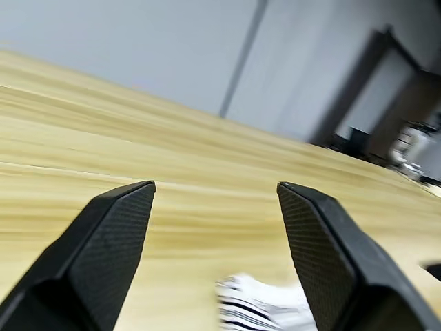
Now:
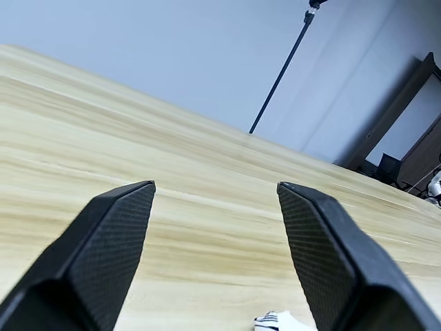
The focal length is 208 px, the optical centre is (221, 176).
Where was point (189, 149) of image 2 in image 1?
[155, 139]
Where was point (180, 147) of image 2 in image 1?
[145, 139]
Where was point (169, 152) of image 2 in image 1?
[134, 144]
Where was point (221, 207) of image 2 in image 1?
[188, 192]
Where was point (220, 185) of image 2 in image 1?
[187, 172]
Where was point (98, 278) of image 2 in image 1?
on the gripper
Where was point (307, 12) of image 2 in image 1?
out of view
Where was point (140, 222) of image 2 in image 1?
on the gripper
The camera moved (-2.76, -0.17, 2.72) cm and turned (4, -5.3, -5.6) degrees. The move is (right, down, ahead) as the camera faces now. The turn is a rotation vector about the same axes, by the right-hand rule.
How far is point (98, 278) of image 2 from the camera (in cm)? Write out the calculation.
Same point in image 1: it moves with the camera, so can't triangulate
Depth: about 5.7 cm
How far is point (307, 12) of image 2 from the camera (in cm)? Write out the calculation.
Same point in image 1: out of view, so can't triangulate
Depth: about 86.7 cm
